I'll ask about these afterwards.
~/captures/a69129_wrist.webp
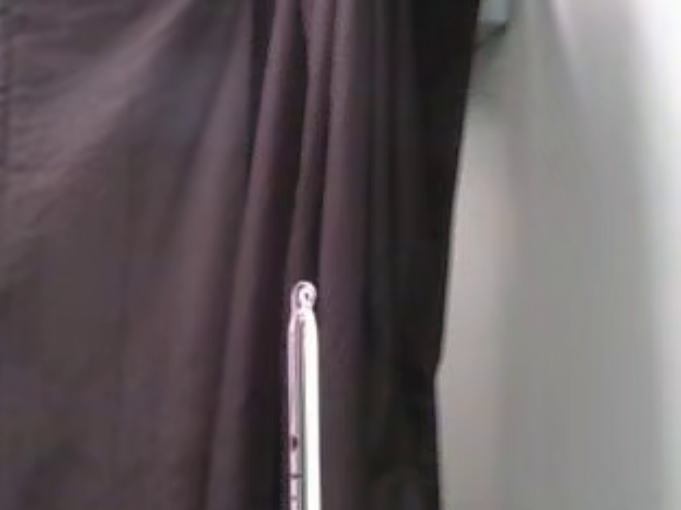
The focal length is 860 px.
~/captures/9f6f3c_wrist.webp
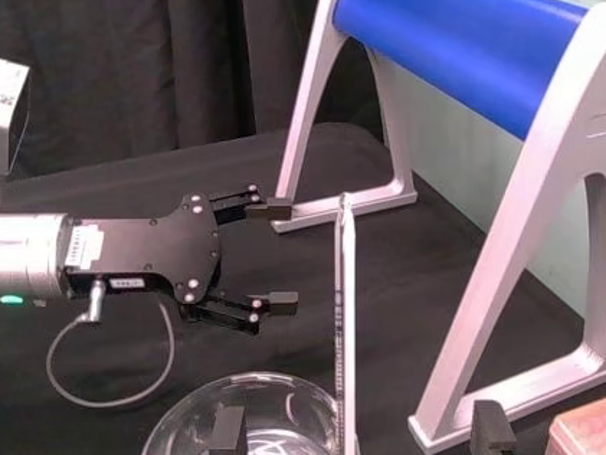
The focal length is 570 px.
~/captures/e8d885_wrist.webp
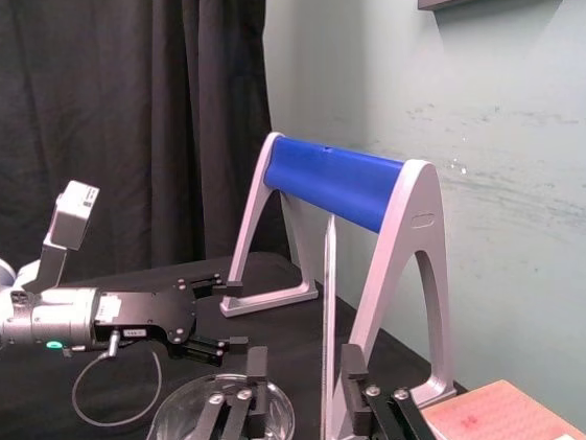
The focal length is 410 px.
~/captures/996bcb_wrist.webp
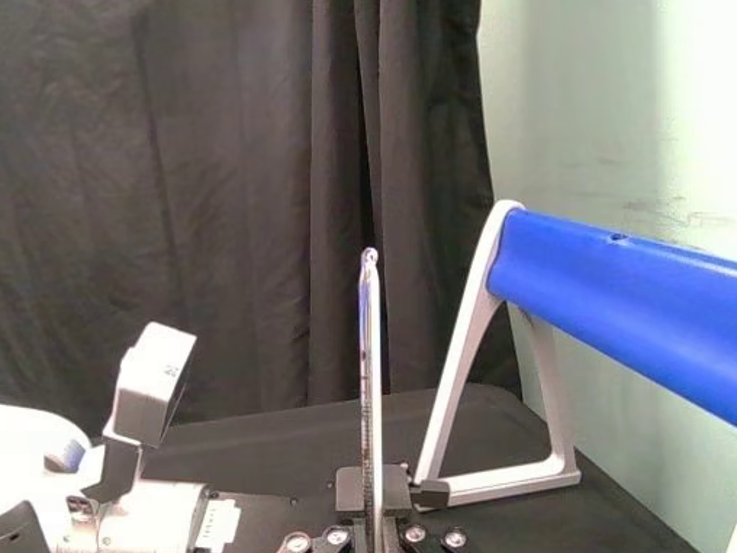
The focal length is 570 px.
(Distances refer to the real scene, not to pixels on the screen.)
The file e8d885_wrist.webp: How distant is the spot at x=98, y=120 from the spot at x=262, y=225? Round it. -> 56 centimetres
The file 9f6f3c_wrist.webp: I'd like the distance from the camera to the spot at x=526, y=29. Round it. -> 29 centimetres
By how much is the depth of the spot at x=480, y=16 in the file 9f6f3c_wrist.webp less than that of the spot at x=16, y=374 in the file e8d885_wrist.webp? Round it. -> 17 centimetres
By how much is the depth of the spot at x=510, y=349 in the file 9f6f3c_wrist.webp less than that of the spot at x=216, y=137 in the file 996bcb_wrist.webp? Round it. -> 70 centimetres
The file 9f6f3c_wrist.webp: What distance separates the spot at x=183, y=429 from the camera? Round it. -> 27 centimetres
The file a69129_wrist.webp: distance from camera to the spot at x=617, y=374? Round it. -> 103 centimetres
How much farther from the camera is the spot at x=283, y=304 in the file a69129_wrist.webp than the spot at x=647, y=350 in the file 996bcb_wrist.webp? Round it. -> 79 centimetres
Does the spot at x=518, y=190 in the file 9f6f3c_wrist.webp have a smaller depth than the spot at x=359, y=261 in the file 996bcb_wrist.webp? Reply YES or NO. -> YES
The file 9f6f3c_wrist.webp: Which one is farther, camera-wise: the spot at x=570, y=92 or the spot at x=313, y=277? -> the spot at x=313, y=277
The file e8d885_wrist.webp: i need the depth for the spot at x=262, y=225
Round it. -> 123 centimetres
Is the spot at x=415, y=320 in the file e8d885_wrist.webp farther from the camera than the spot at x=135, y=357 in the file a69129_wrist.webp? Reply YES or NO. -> NO
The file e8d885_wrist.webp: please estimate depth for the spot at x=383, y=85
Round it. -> 92 centimetres
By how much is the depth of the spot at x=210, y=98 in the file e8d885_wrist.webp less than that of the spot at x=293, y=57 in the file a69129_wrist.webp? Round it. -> 26 centimetres
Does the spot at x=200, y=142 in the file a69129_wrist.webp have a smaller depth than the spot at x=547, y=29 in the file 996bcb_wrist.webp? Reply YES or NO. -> NO
